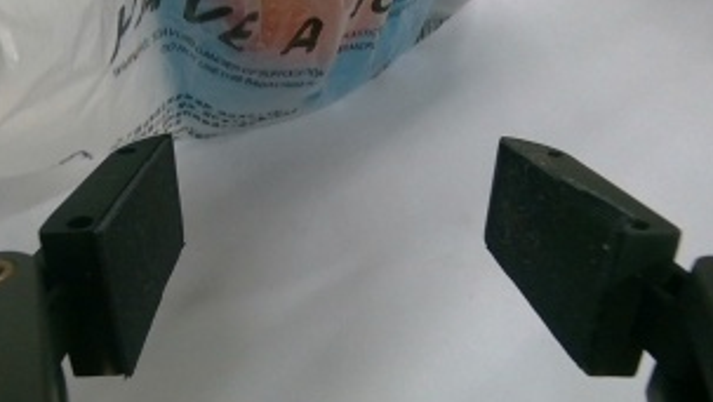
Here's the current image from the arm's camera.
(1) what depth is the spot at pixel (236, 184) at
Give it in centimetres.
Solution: 19.1 centimetres
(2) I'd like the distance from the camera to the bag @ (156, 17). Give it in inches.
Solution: 5.2 inches
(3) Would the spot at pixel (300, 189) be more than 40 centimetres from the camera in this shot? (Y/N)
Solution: N
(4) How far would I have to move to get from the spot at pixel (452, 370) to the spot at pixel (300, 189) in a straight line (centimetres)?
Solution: 8.3 centimetres
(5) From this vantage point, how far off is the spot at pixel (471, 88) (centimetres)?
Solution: 24.1 centimetres
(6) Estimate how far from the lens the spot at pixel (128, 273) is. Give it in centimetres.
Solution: 7.9 centimetres
